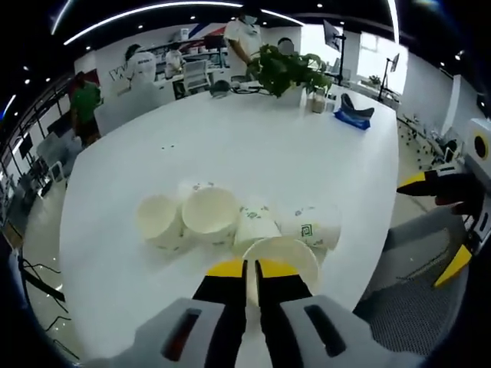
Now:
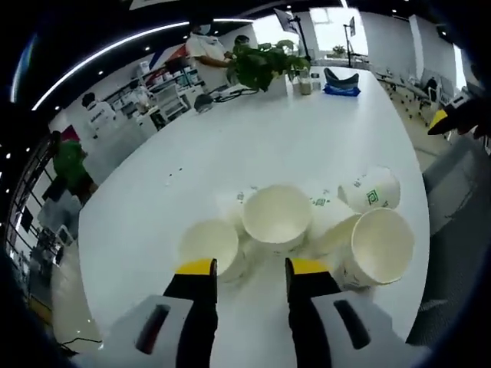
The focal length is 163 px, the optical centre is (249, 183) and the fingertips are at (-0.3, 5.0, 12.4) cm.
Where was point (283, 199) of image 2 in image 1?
[220, 201]
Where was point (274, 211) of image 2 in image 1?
[208, 208]
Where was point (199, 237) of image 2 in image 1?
[151, 207]
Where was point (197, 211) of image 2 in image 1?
[169, 187]
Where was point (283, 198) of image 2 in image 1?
[220, 200]
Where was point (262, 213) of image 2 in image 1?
[199, 206]
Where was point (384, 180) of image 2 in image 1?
[329, 220]
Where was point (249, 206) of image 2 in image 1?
[193, 197]
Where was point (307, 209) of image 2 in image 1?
[232, 216]
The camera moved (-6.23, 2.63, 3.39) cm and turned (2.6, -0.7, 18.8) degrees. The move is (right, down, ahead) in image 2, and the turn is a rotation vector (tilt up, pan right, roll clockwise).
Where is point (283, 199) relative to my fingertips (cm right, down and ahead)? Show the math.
Match in image 1: (220, 201)
Lens distortion: small
Corrected for the turn = (220, 201) rotated by (-2.6, 0.7, -18.8) degrees = (230, 216)
Disparity in x = 230 - 283 = -53 px
Pixels from centre = 230 - 249 = -19 px
Depth = (focal length * move right - pixels from centre * move ahead) / disparity = (163 * (-6.23) - (-19) * 3.39) / (-53) = (-1015.49 - (-64.41)) / (-53) = -951.08 / (-53) = 17.9 cm
Right of the camera = (x - centre x) * depth / focal length = (283 - 249) * 17.9 / 163 = 3.7 cm
Down from the camera = (y - centre y) * depth / focal length = (199 - 183) * 17.9 / 163 = 1.8 cm
From the fingertips = (right, down, depth) - fingertips = (3.7, 1.8, 17.9) - (-0.3, 5.0, 12.4) = (4.0, -3.2, 5.5) cm
Between the fingers? no
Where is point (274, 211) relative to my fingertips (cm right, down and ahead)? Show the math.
Match in image 1: (208, 208)
Lens distortion: small
Corrected for the turn = (208, 208) rotated by (-2.6, 0.7, -18.8) degrees = (221, 227)
Disparity in x = 221 - 274 = -53 px
Pixels from centre = 221 - 249 = -28 px
Depth = (focal length * move right - pixels from centre * move ahead) / disparity = (163 * (-6.23) - (-28) * 3.39) / (-53) = (-1015.49 - (-94.92)) / (-53) = -920.57 / (-53) = 17.4 cm
Right of the camera = (x - centre x) * depth / focal length = (274 - 249) * 17.4 / 163 = 2.7 cm
Down from the camera = (y - centre y) * depth / focal length = (211 - 183) * 17.4 / 163 = 3.0 cm
From the fingertips = (right, down, depth) - fingertips = (2.7, 3.0, 17.4) - (-0.3, 5.0, 12.4) = (3.0, -2.0, 5.0) cm
Between the fingers? no
